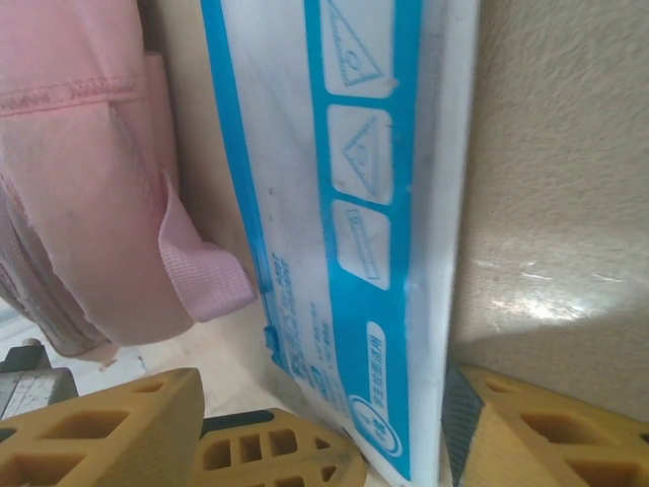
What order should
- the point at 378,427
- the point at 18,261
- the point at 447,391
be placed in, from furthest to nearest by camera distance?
the point at 18,261 > the point at 378,427 > the point at 447,391

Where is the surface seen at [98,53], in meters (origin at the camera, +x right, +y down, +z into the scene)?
(-0.073, -0.061, 0.129)

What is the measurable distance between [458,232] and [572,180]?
24 millimetres

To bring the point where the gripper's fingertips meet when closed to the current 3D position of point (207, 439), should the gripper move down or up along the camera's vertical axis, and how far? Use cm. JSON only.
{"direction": "down", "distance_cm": 4.0}

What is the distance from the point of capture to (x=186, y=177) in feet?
0.594

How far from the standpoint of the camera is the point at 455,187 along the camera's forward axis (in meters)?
0.069

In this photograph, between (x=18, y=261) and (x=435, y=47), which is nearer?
(x=435, y=47)

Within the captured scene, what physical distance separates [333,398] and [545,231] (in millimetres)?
102

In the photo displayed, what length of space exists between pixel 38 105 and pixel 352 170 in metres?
0.109

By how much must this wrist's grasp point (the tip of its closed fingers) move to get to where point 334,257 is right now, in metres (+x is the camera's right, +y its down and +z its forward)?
(0.002, -0.030, 0.007)

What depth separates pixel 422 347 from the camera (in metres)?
0.089

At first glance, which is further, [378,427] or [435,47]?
[378,427]

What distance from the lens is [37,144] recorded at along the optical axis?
126 millimetres

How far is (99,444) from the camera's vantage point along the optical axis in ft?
0.197

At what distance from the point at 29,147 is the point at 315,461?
142mm

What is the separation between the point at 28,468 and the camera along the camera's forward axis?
0.195 feet

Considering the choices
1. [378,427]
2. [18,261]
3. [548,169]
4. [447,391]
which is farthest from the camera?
[18,261]

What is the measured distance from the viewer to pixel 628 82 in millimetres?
50

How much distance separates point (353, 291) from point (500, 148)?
0.163 ft

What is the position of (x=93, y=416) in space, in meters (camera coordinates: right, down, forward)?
(-0.041, 0.032, 0.072)

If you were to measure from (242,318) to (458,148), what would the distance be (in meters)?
0.157

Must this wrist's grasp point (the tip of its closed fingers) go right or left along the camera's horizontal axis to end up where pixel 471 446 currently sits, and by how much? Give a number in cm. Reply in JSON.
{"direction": "right", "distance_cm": 2.9}

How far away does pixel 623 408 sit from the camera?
0.219 feet

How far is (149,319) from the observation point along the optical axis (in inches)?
6.76

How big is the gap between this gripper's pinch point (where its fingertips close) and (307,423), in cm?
7.4

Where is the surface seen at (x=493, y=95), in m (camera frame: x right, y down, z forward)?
(0.027, -0.023, 0.063)

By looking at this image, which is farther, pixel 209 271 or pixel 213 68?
pixel 209 271
